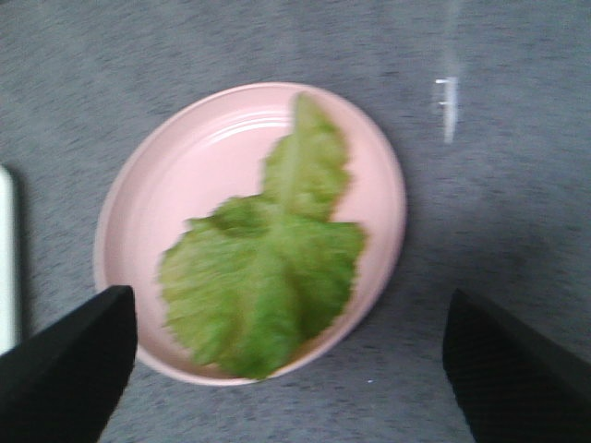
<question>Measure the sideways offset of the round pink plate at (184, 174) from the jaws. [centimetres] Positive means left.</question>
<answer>7.9</answer>
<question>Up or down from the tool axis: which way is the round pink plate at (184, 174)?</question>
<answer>down</answer>
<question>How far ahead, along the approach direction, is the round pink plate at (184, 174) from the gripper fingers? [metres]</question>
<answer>0.224</answer>
